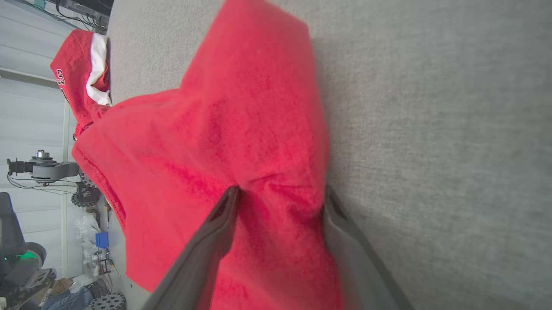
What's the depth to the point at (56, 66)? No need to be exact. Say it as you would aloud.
thirty-one centimetres
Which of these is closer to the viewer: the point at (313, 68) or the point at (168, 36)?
the point at (313, 68)
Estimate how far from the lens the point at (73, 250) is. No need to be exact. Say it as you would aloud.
one hundred ninety centimetres
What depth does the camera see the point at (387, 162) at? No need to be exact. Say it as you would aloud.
seven centimetres
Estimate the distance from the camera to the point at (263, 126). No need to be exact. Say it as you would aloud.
eight centimetres
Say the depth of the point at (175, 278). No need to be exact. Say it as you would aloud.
six centimetres
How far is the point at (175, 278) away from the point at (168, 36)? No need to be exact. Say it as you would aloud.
twenty centimetres
